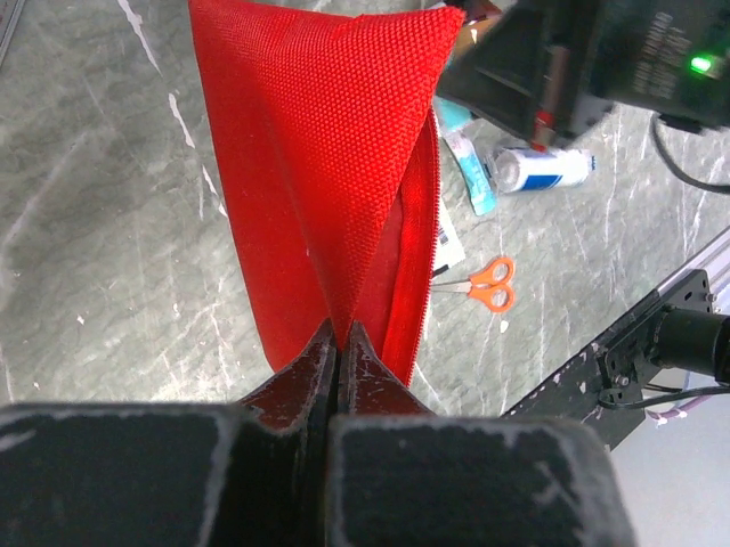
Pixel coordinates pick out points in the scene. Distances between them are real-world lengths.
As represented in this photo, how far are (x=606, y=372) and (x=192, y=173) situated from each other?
41.5cm

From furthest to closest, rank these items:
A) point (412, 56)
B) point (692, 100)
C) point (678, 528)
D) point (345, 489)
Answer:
point (678, 528) → point (692, 100) → point (412, 56) → point (345, 489)

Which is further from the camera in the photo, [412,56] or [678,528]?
[678,528]

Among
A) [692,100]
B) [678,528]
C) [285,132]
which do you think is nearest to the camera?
[285,132]

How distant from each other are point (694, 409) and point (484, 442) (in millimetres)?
662

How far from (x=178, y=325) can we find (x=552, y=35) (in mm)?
240

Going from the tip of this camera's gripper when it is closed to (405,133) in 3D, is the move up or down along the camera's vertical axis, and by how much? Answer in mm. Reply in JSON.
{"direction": "up", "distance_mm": 53}

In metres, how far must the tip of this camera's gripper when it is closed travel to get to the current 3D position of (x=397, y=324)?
0.03

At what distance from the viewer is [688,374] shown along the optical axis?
0.48 m

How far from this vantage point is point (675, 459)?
0.53m

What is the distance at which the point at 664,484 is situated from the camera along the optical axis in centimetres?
52.3

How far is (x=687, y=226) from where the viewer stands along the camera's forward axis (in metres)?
0.51

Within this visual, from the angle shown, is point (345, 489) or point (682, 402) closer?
point (345, 489)

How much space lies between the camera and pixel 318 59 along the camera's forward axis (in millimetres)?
113

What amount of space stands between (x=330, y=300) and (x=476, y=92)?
17.8 cm

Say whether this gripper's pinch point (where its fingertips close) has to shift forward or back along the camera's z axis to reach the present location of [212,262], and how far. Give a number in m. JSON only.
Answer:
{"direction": "forward", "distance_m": 0.113}

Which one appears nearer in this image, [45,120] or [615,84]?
[615,84]

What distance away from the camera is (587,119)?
20.0 centimetres

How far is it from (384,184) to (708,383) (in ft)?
1.77

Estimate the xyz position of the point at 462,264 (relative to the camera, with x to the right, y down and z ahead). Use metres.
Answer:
(0.077, -0.009, 0.352)

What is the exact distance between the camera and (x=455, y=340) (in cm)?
35.5

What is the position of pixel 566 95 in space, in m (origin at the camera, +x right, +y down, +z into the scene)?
(0.089, -0.080, 0.196)

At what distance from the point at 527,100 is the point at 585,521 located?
23.0 centimetres

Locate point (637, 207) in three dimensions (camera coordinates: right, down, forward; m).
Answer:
(0.281, -0.071, 0.456)

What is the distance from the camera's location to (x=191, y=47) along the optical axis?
0.813 feet

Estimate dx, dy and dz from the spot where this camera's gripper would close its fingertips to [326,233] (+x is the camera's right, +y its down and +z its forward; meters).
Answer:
(-0.011, -0.031, -0.027)

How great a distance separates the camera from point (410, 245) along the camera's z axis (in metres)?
0.16
